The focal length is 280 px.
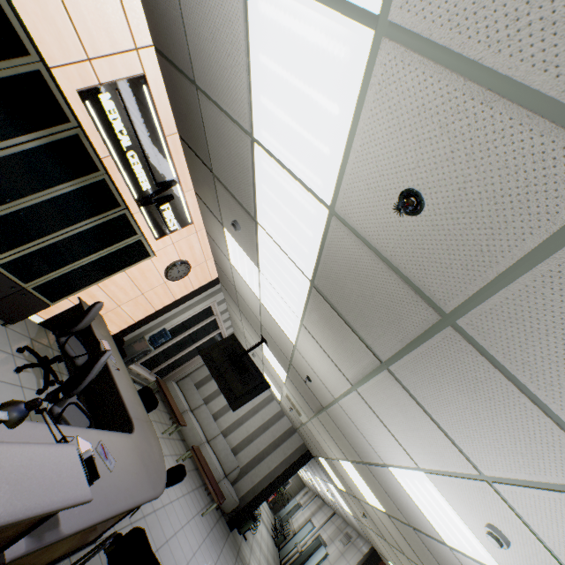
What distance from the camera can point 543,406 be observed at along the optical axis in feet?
4.53

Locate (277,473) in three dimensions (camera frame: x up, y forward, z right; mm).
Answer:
(-6417, 9484, -163)

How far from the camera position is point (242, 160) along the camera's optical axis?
2.72m

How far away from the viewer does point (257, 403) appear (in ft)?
34.7

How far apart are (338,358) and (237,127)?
2590mm

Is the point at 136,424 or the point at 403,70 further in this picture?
the point at 136,424

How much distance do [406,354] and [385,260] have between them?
0.80m

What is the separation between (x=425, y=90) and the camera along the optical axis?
43.1 inches

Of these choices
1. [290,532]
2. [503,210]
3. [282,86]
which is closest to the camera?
[503,210]

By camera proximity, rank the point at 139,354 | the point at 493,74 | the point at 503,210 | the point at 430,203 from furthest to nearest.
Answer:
the point at 139,354, the point at 430,203, the point at 503,210, the point at 493,74

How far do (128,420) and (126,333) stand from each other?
2477 mm

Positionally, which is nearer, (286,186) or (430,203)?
(430,203)

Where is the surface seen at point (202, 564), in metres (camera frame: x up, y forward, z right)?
(-5.51, 5.52, -1.56)

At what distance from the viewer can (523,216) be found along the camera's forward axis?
40.9 inches

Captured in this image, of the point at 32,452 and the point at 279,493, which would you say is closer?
the point at 32,452

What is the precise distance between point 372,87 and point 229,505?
35.4 feet

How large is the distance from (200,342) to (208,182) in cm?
710

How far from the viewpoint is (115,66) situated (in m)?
3.07

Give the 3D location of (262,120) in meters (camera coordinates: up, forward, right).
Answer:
(1.21, 2.10, -0.15)

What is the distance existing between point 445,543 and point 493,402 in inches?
126

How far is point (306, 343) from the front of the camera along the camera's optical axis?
3957mm

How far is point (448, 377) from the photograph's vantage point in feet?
6.02

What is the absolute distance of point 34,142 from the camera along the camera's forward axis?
2.68 m
